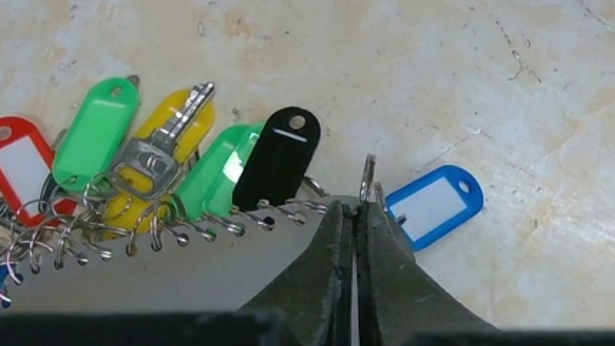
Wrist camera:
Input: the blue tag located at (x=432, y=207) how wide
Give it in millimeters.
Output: 21 millimeters.
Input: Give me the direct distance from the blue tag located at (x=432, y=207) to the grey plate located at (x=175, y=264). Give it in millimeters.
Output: 88 millimeters.
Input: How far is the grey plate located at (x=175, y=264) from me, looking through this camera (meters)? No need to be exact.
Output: 0.18 meters.
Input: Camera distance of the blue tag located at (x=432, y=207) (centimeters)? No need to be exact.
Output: 20 centimeters.
